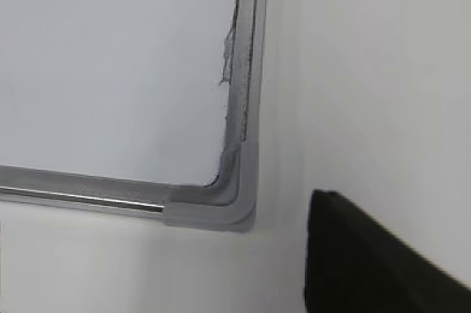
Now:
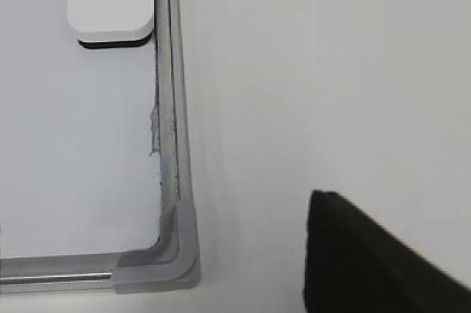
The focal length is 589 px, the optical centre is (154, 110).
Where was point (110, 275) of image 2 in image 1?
[162, 208]
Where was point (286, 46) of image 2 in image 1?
out of view
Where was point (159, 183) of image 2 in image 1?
[225, 117]
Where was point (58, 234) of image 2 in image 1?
[112, 154]
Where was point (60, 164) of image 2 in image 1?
[122, 79]
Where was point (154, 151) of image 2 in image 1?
[224, 80]
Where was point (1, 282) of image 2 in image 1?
[50, 196]
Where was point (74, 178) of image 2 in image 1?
[134, 97]
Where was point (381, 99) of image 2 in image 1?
out of view
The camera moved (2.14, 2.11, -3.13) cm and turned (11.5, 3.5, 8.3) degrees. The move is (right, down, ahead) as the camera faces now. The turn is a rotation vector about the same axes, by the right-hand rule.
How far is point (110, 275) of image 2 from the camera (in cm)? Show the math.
In image 1: (162, 208)
Lens distortion: small
Without the rotation = (162, 208) rotated by (-11.5, -3.5, -8.3) degrees = (149, 335)
Parallax in y = 335 - 275 = 60 px
Pixels from centre = 335 - 110 = 225 px
Depth = (focal length · move down - pixels from centre · move ahead) / parallax = (589 · 2.11 - 225 · (-3.13)) / 60 = (1242.79 - (-704.25)) / 60 = 1947.04 / 60 = 32.5 cm
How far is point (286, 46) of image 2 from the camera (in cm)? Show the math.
In image 1: out of view, so can't triangulate
Depth ≈ 42.1 cm
